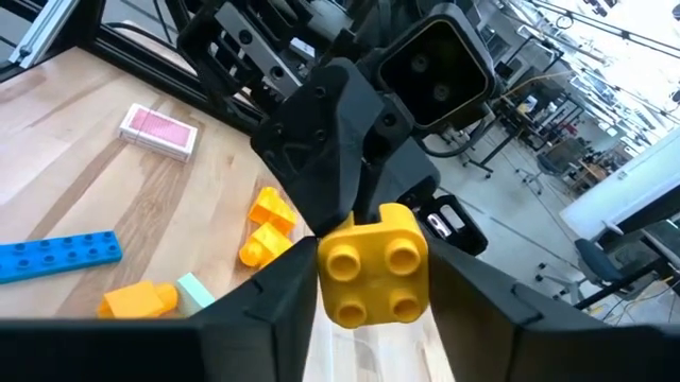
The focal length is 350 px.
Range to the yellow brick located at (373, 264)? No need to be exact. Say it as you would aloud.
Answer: ninety-nine millimetres
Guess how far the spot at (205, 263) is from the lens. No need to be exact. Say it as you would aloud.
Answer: three hundred ninety-nine millimetres
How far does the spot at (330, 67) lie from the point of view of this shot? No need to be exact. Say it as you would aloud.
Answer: one hundred forty-nine millimetres
